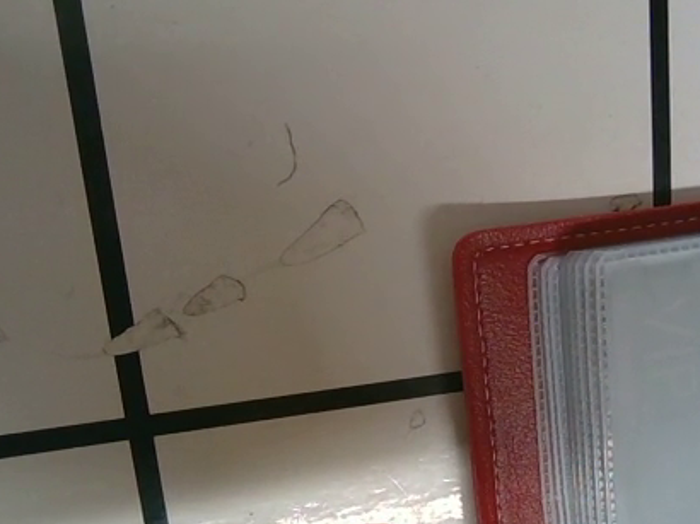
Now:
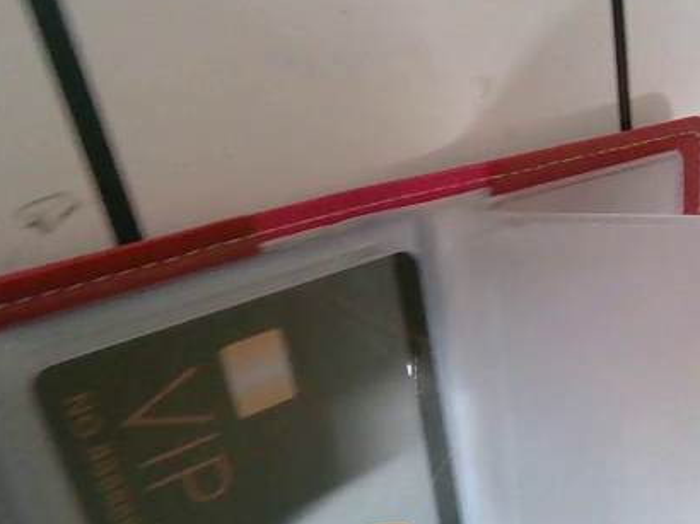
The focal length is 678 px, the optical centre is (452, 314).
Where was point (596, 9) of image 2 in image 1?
out of view
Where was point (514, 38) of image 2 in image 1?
out of view
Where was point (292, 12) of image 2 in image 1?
out of view
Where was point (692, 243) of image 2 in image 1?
out of view
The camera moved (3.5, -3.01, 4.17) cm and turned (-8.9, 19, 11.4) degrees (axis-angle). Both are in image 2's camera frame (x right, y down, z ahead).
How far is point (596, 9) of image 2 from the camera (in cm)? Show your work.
Same point in image 1: out of view, so can't triangulate
Estimated depth ≈ 13.0 cm
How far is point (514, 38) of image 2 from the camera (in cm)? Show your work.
Same point in image 1: out of view, so can't triangulate
Estimated depth ≈ 12.1 cm
